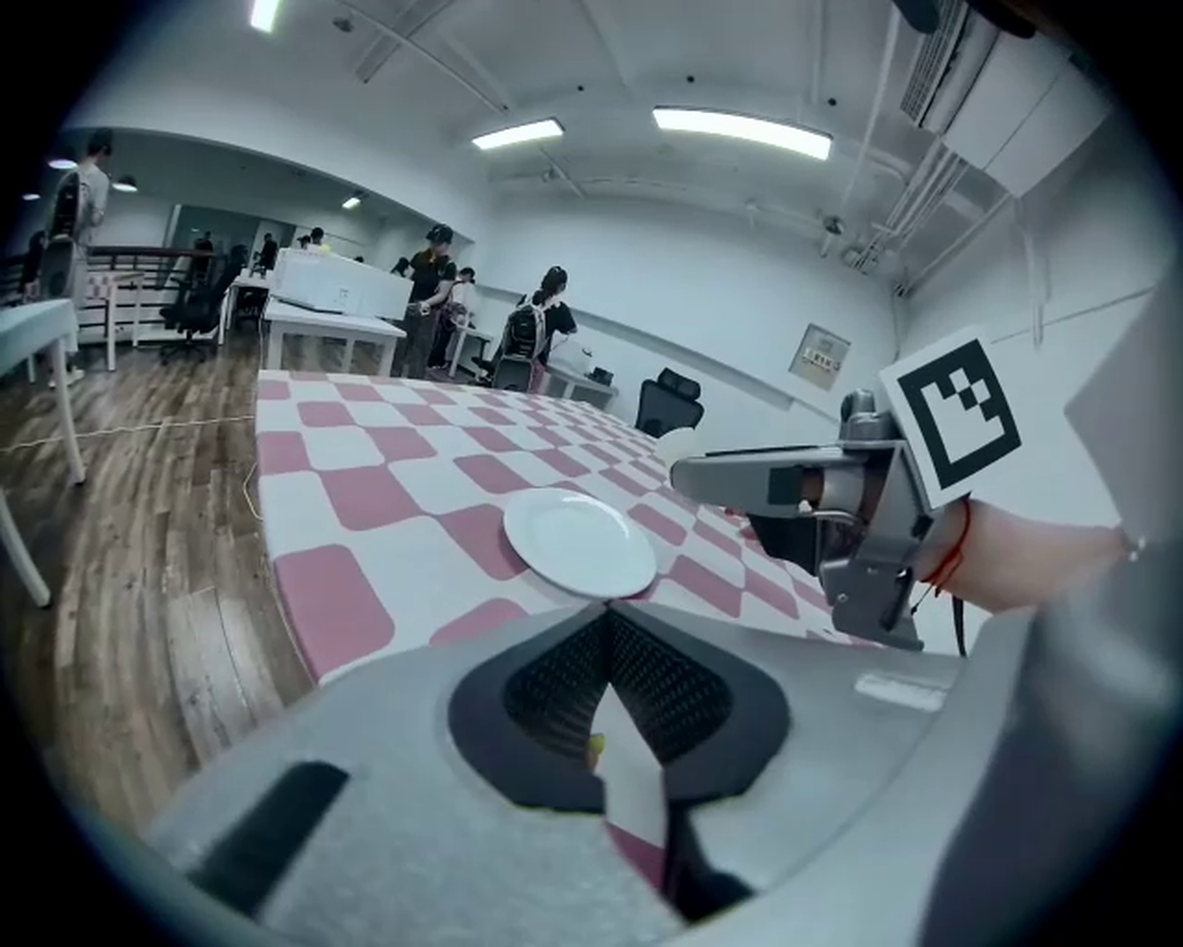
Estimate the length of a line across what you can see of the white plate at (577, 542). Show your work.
True span ≈ 15.1 cm
Edges: (504, 506), (653, 581)
Span in pixels = √((653 - 504)² + (581 - 506)²) = 167 px
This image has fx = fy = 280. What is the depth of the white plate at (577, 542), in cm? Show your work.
Depth = focal length · true span / span in pixels = 280 · 15.1 / 167 = 25.3 cm
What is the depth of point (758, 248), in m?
2.218
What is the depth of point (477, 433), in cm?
40.1
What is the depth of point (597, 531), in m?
0.285
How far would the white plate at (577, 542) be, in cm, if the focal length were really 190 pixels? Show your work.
Depth = focal length · true span / span in pixels = 190 · 15.1 / 167 = 17.2 cm
